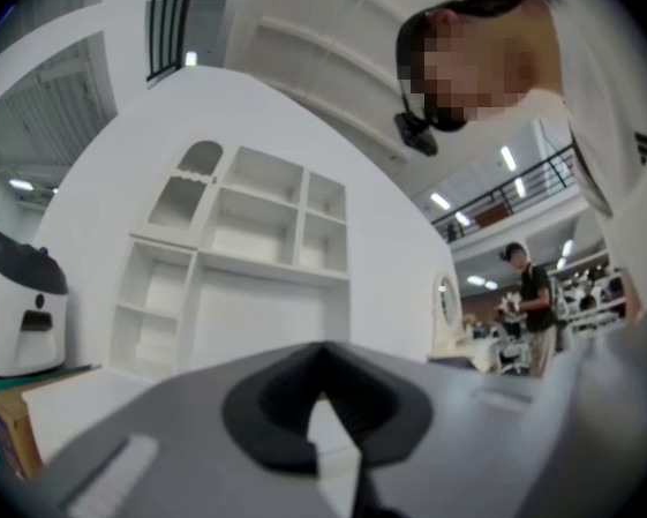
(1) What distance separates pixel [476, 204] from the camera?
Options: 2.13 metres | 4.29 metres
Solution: 4.29 metres
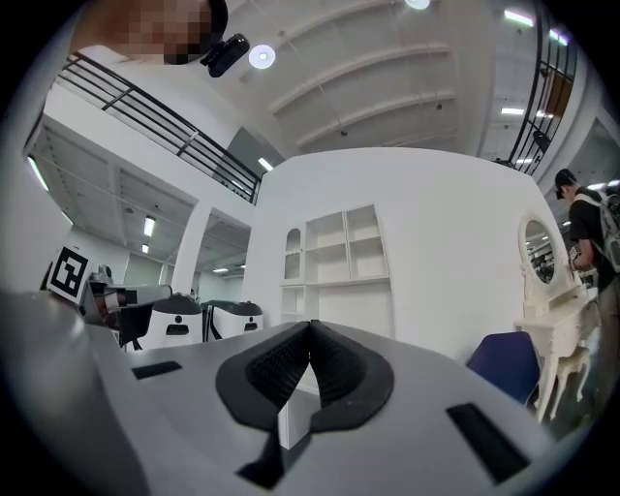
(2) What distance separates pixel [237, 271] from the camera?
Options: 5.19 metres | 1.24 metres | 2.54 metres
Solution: 5.19 metres
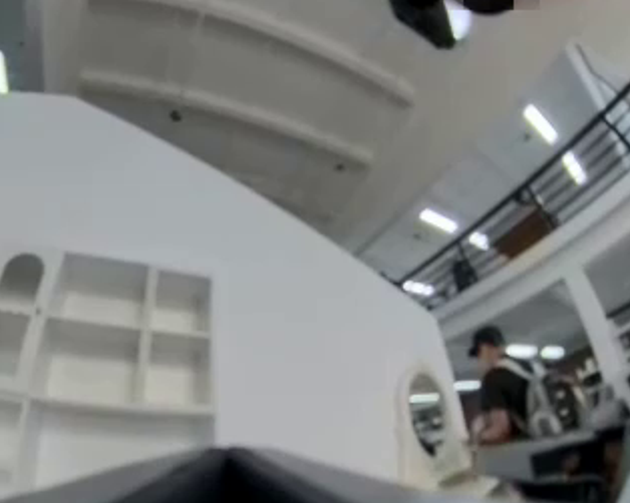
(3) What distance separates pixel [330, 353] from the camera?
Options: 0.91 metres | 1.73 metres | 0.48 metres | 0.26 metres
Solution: 1.73 metres
